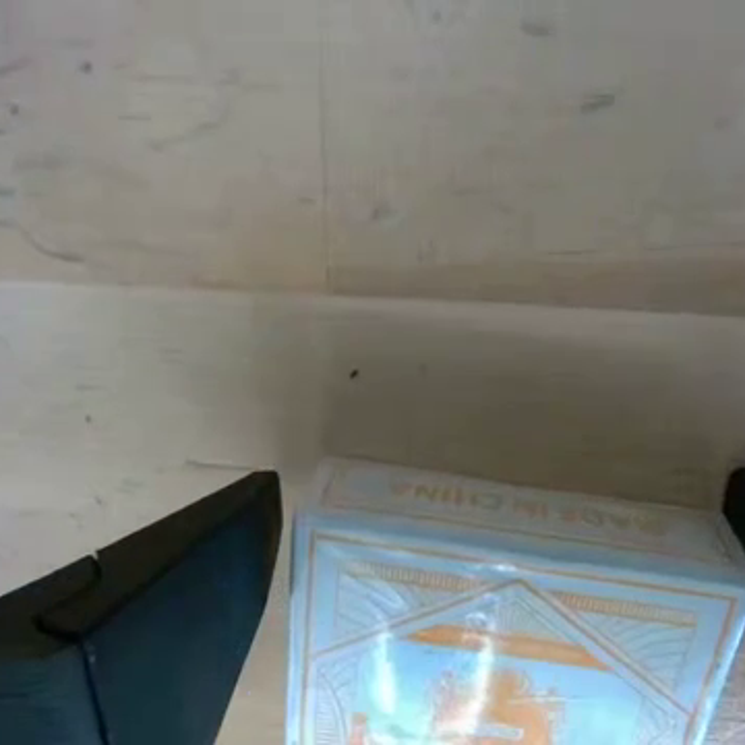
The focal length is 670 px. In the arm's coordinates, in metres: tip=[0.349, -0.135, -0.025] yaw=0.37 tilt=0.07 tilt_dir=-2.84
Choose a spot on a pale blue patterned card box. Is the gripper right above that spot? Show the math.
Pale blue patterned card box: pixel (522, 630)
Going straight down, the gripper lands at: (516, 495)
Offset right in the image ≈ 0.001 m
Offset up in the image ≈ -0.007 m
Image right, in the arm's axes = (cos(yaw), sin(yaw)) = (cos(0.37), sin(0.37)) = (0.932, 0.362)
Image up, in the arm's axes = (-sin(yaw), cos(yaw)) = (-0.362, 0.932)
Move = offset right × image right + offset up × image up = 0.001 × (0.932, 0.362) + (-0.007) × (-0.362, 0.932) = (0.003, -0.006) m
Goal = tip + move = (0.349, -0.135) + (0.003, -0.006) = (0.352, -0.141) m
Distance to move = √(0.003² + (-0.006)²) = 0.007 m
Lined up (within 0.02 m)? 0.007 < 0.02, so yes
